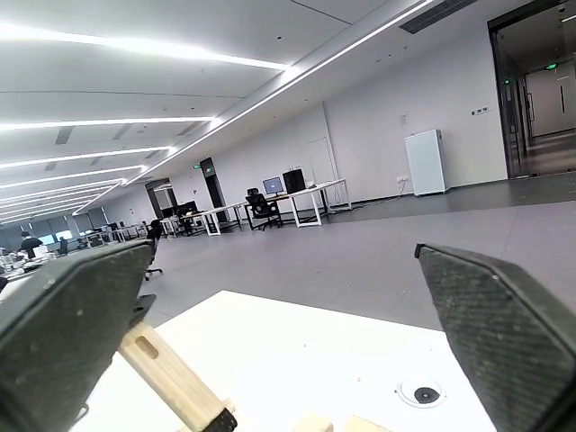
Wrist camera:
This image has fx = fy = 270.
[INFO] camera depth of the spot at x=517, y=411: 5.5 cm
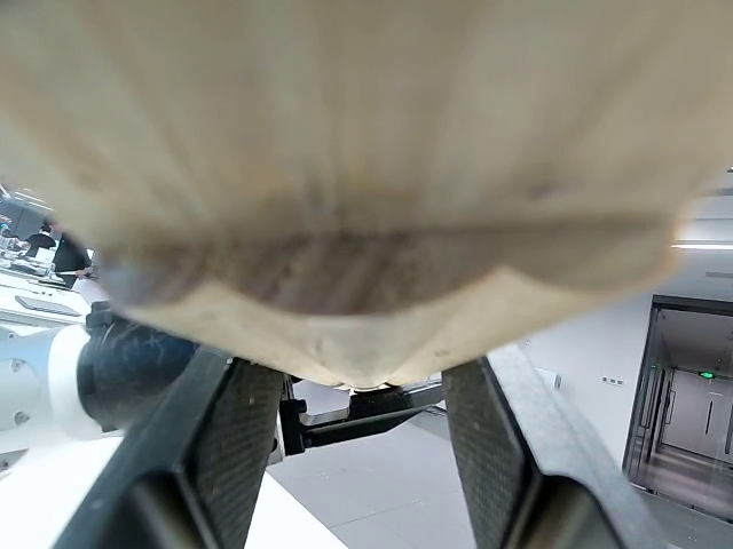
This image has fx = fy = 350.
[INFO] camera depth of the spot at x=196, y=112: 4.2 cm
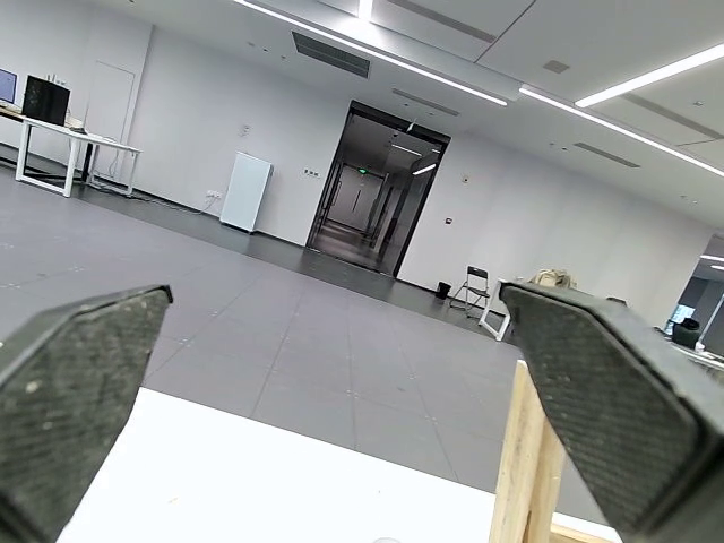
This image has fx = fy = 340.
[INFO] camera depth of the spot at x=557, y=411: 7.3 cm
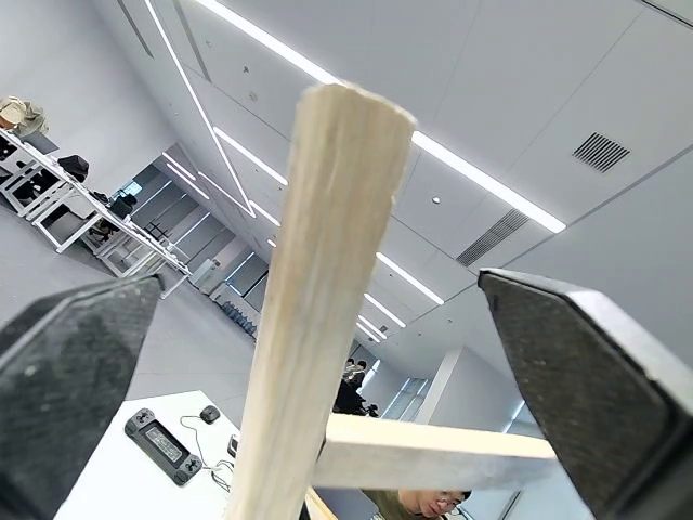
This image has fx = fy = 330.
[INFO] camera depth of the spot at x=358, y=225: 7.6 cm
